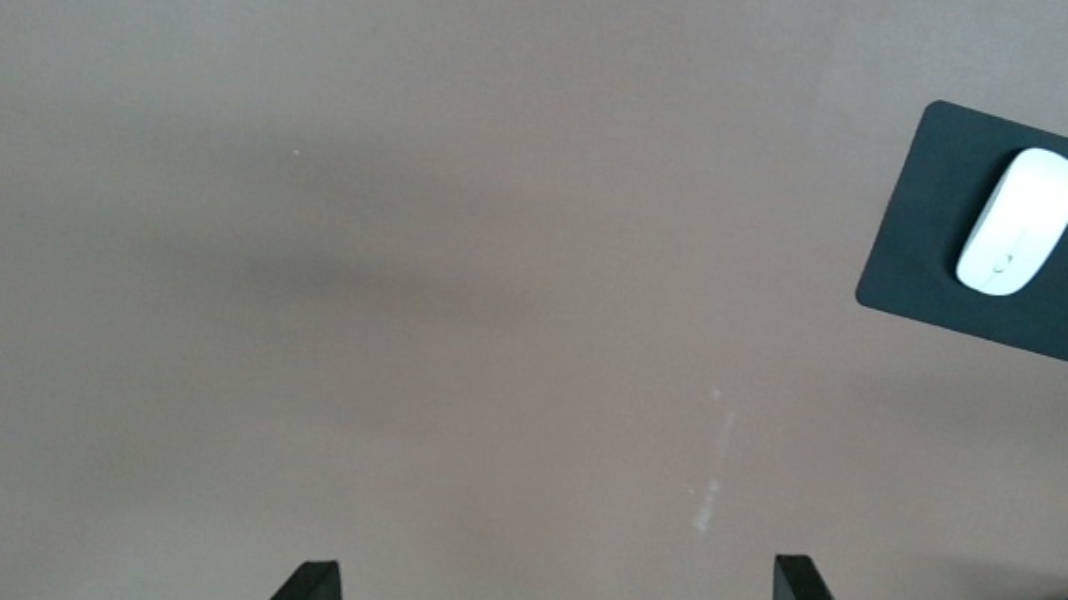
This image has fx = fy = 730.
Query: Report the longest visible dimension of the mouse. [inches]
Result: 4.3 inches
